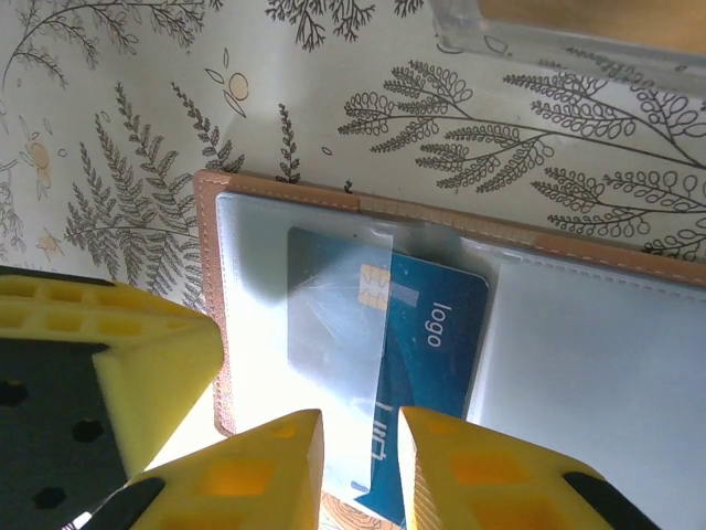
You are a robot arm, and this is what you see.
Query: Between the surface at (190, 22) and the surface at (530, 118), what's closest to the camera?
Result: the surface at (530, 118)
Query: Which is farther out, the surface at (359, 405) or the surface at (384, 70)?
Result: the surface at (359, 405)
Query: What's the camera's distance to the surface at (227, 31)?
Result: 118 mm
